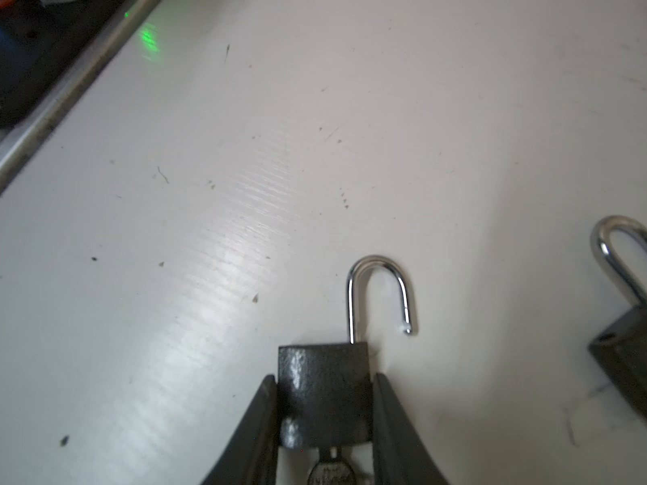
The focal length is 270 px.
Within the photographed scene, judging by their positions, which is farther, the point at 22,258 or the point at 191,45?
the point at 191,45

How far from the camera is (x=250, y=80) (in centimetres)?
14.5

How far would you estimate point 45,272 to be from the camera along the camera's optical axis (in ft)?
0.40

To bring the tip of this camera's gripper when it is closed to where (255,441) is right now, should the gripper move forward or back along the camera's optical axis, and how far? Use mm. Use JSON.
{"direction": "back", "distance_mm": 27}

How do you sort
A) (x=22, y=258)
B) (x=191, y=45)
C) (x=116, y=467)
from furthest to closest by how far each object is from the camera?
(x=191, y=45) → (x=22, y=258) → (x=116, y=467)

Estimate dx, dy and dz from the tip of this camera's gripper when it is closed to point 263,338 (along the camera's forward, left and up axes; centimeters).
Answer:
(1.3, 2.3, 1.3)

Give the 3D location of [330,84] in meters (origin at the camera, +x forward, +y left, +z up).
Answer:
(0.142, -0.004, 0.078)

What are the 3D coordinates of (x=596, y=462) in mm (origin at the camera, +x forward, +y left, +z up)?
(93, -93, -70)

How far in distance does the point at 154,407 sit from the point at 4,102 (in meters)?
0.16

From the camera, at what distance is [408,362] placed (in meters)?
0.10

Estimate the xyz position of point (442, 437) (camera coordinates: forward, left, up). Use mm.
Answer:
(96, -42, -64)

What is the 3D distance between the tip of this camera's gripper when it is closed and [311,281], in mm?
38

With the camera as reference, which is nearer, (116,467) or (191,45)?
(116,467)

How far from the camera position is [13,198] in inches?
5.17

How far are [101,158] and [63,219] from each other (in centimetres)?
3.2

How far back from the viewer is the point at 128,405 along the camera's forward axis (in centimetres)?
10.5

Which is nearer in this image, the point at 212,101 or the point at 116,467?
the point at 116,467

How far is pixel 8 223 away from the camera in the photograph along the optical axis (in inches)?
5.03

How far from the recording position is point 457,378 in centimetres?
10.1

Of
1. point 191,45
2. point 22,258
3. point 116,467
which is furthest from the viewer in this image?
point 191,45

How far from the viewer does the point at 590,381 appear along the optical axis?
99 mm

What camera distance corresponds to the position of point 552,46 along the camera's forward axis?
5.62 inches

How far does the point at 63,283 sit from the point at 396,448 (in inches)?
5.64

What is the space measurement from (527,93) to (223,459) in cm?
18.6

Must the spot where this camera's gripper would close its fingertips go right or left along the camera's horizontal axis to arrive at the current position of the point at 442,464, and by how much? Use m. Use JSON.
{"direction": "right", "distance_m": 0.041}

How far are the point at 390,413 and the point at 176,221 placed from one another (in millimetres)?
112

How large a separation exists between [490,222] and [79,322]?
0.583 ft
